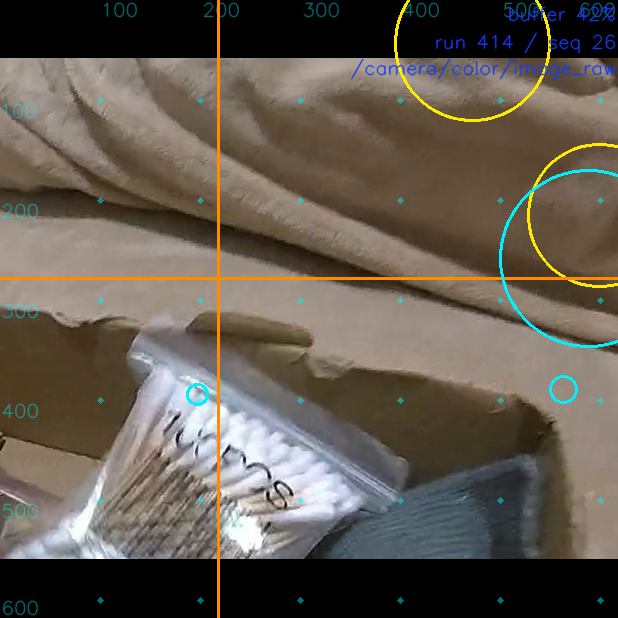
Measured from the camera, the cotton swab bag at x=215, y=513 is one hundred twenty-two millimetres away.
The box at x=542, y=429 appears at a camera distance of one hundred thirty-eight millimetres.
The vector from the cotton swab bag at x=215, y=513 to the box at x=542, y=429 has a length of ninety-four millimetres.
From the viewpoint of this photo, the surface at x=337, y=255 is two hundred ninety-one millimetres away.
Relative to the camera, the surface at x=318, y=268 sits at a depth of three hundred one millimetres.
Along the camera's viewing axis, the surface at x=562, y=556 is one hundred ten millimetres out.
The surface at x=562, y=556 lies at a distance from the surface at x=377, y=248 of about one hundred ninety-eight millimetres.
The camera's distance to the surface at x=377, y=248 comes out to two hundred eighty-five millimetres.
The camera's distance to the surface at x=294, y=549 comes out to one hundred twenty-three millimetres.
